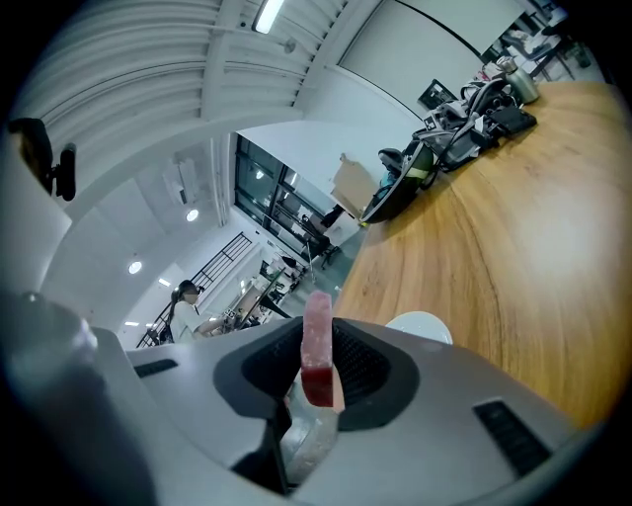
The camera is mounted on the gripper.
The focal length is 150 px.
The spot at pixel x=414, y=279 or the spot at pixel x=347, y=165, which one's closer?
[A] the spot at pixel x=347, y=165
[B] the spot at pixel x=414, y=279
[B]
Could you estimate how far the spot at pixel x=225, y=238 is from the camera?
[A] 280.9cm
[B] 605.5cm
[B]
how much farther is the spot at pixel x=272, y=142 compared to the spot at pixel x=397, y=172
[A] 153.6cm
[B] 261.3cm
[B]
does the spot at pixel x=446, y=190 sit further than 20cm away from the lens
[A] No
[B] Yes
[B]
